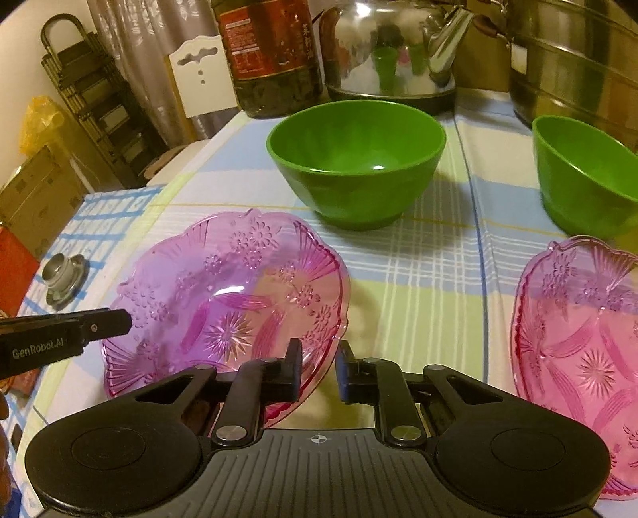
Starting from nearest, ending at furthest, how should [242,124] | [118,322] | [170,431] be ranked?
[170,431] → [118,322] → [242,124]

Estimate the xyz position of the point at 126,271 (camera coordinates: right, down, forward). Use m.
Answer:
(-0.209, -0.001, 0.281)

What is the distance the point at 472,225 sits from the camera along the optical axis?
9.43 inches

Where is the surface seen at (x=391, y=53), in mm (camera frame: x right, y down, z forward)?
(107, -308, 326)

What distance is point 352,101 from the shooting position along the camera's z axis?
274mm

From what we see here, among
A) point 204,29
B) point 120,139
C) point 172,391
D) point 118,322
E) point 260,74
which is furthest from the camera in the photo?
point 120,139

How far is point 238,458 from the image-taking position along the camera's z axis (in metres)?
0.048

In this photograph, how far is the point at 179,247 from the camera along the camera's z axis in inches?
7.89

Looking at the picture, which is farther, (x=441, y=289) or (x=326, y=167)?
(x=326, y=167)

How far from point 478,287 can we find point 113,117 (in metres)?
2.311

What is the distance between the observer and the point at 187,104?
1250 millimetres

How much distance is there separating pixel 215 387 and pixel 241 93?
51.5 centimetres

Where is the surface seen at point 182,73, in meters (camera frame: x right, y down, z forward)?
(-0.649, -0.972, 1.107)

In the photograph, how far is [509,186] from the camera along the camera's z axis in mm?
262

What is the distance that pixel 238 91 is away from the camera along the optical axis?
0.449 meters

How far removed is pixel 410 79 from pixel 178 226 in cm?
37.1

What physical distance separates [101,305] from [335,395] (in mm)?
257

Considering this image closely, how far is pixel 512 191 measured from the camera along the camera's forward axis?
25.7 centimetres

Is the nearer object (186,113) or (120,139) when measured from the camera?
(186,113)

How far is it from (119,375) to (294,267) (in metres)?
0.129

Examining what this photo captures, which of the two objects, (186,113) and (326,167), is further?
(186,113)

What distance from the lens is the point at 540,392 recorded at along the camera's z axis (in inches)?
5.26

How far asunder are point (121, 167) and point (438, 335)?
2.163 meters
